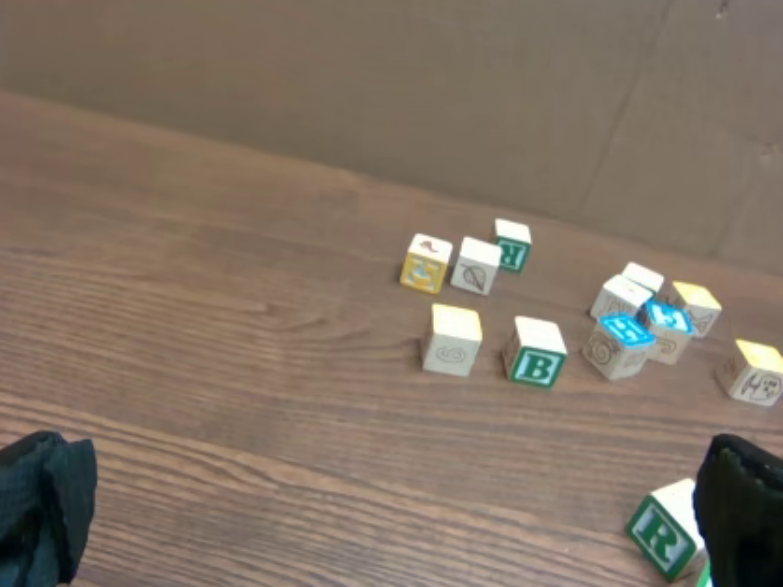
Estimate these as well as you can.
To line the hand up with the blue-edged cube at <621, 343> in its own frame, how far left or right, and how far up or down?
Right by 16.6 cm / down by 15.9 cm.
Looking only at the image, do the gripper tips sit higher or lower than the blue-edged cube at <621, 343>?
Lower.
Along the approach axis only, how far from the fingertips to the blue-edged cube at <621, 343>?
Roughly 26.8 cm.
